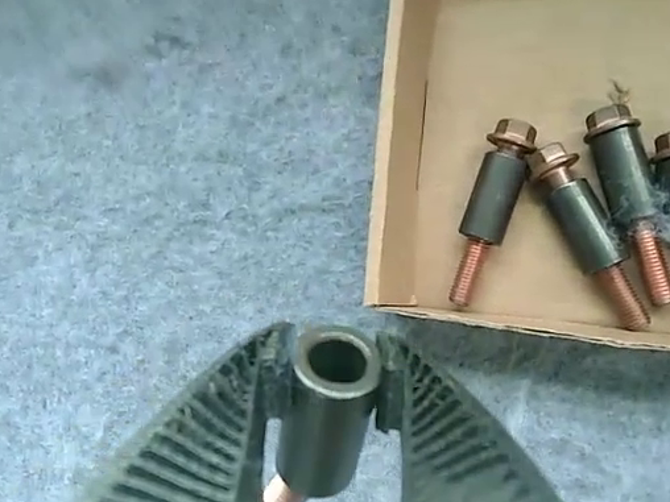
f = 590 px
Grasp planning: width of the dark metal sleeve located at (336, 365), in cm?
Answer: 1.5 centimeters
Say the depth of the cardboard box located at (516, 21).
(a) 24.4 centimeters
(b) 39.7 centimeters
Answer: (a) 24.4 centimeters
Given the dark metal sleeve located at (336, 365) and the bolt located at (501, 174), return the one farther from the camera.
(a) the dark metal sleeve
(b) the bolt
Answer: (b) the bolt
